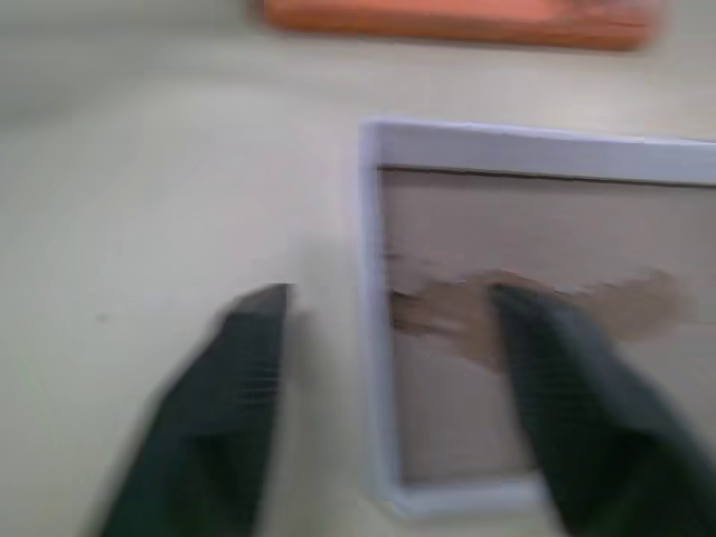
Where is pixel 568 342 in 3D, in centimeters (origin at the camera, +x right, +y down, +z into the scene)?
(3.4, 1.2, 7.0)

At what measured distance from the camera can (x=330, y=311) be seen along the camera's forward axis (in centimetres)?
10.6

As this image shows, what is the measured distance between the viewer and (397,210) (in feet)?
0.404

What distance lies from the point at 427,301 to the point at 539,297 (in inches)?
1.44

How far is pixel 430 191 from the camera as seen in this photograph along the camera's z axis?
0.422 feet

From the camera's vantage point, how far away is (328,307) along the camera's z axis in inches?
4.17

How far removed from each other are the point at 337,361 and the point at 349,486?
0.085 ft

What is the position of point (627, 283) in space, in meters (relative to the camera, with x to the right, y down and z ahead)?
(0.084, 0.005, 0.133)

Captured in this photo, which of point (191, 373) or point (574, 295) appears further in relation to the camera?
point (574, 295)

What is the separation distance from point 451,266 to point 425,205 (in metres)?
0.019

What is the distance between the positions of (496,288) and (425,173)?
52 millimetres

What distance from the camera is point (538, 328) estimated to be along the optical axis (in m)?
0.076

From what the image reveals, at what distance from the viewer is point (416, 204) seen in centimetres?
12.6

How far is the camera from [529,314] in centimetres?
7.9

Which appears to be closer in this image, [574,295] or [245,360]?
[245,360]

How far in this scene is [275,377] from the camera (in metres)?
0.077

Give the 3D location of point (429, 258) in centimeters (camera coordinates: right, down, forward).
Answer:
(2.1, -0.2, 12.1)

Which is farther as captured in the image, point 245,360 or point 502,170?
point 502,170

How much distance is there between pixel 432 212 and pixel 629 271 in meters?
0.066

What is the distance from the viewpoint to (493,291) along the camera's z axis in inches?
3.55

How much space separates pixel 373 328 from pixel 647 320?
0.084 m
